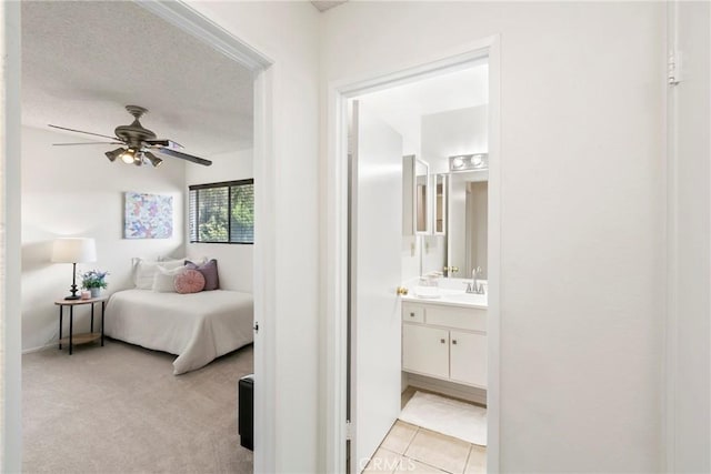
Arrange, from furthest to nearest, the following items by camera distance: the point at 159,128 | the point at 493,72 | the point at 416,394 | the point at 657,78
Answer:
the point at 159,128 → the point at 416,394 → the point at 493,72 → the point at 657,78

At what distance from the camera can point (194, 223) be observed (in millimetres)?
5215

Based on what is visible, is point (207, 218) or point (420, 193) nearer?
point (420, 193)

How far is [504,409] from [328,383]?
80 cm

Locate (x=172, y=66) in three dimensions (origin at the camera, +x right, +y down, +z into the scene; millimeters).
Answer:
(-1247, -1167, 2250)

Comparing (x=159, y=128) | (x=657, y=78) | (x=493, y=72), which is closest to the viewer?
(x=657, y=78)

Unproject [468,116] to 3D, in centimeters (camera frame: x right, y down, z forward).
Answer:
(92, -99, 269)

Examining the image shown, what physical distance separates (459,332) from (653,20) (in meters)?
1.97

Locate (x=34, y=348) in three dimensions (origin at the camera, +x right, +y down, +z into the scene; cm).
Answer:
(-362, 125, 372)

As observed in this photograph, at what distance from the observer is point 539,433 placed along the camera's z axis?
1188 mm

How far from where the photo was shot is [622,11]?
106 centimetres

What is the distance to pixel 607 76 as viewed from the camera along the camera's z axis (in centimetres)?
108

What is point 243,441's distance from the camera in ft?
6.49

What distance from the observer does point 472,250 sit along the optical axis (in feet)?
9.37

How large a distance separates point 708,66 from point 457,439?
2.18 m

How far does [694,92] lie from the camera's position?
2.73 feet

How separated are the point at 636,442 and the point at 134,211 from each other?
5472 millimetres

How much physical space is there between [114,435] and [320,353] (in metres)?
1.63

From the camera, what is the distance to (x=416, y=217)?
279 cm

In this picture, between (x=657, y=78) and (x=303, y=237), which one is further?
(x=303, y=237)

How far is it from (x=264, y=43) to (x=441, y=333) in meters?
2.16

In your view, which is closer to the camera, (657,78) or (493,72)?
(657,78)

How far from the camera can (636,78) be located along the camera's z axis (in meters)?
1.05
